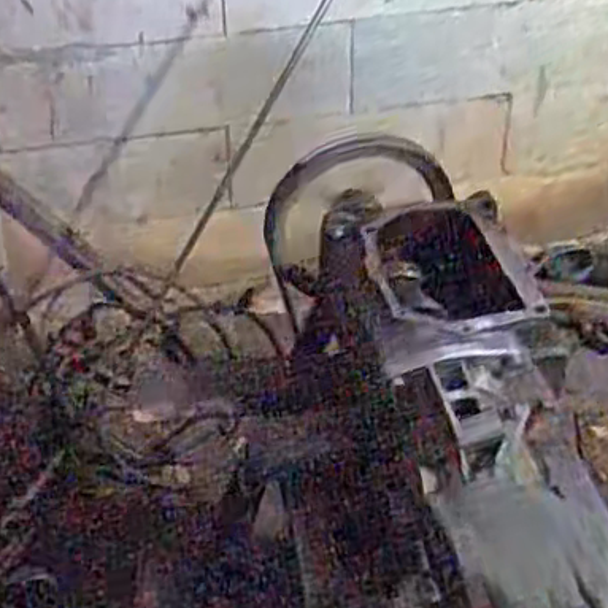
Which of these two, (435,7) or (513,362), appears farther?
(435,7)

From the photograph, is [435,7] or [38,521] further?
[435,7]

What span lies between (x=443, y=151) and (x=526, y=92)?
0.641 feet

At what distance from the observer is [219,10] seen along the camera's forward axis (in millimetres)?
1496

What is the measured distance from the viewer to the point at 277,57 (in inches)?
63.94

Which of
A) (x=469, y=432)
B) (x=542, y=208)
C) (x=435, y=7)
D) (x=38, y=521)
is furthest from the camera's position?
(x=542, y=208)

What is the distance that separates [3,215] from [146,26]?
461 mm

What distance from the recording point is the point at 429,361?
0.798 metres

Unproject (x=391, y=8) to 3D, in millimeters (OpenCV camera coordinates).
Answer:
(161, -545, 1623)

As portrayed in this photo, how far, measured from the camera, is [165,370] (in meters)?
1.829

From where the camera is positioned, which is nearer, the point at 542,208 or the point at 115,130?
the point at 115,130

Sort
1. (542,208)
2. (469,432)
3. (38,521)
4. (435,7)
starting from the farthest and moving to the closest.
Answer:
1. (542,208)
2. (435,7)
3. (38,521)
4. (469,432)

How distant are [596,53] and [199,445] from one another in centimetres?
105.1

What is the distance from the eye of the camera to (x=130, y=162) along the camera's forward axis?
1.689 metres

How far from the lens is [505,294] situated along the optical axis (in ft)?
3.130

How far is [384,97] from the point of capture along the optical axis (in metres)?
1.760

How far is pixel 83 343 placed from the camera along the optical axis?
181.4 cm

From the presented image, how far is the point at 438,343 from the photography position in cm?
80.7

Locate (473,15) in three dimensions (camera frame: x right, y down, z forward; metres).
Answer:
(0.317, -0.543, 1.666)

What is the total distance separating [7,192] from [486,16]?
962 millimetres

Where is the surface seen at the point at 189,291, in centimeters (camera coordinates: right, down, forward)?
(-23.8, -2.8, 183.6)

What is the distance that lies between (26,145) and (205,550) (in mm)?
801

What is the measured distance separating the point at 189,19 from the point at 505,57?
0.628 m
